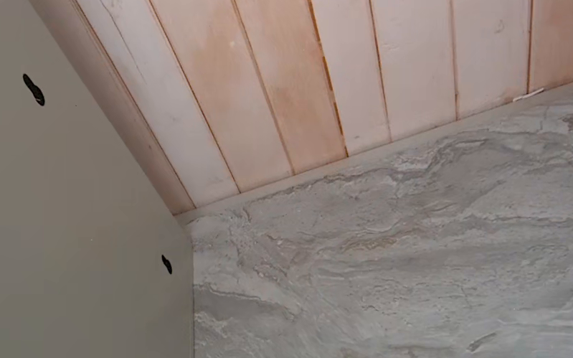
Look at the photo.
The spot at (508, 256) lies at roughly 0.47 m from the camera.
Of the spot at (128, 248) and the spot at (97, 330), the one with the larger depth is the spot at (128, 248).
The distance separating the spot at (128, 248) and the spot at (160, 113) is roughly 0.20 m.
